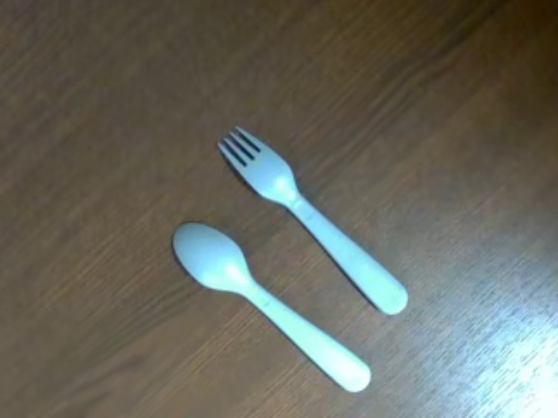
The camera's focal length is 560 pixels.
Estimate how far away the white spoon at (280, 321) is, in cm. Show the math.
True span ≈ 15.7 cm
Edges: (180, 228), (355, 391)
Span in the image = √((355 − 180)² + (391 − 228)²) = 239 px
Distance = focal length × true span / span in the image = 560 × 15.7 / 239 = 36.8 cm
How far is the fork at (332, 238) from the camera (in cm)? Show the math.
True span ≈ 16.1 cm
Edges: (228, 134), (403, 308)
Span in the image = √((403 − 228)² + (308 − 134)²) = 247 px
Distance = focal length × true span / span in the image = 560 × 16.1 / 247 = 36.5 cm
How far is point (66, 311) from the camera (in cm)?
35.5
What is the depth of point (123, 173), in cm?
35.0
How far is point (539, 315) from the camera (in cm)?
39.2
